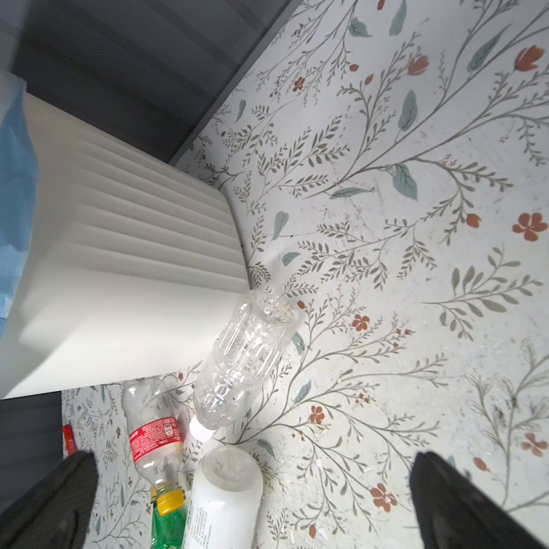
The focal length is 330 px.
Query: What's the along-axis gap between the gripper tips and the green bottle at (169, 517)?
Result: 16.5 cm or so.
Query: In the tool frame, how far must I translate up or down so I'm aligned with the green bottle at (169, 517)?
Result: You'd move 31.1 cm down.
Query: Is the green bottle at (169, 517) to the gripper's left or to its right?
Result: For the green bottle at (169, 517), it's left.
